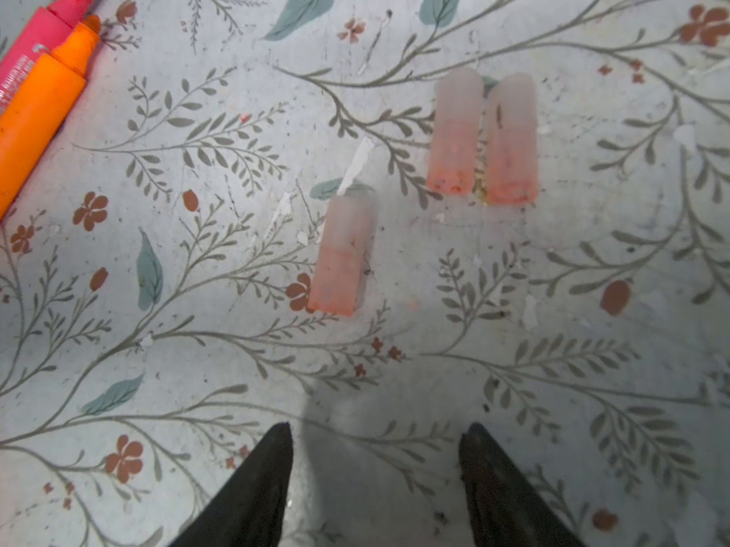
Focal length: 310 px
**Question:** Need the left-right offset of the orange pen at column 23, row 131 wrt the fingertips.
**Answer:** Left 15.1 cm.

**Question:** How far forward until the jaws are level with the orange pen at column 23, row 131?
**Answer:** 8.3 cm.

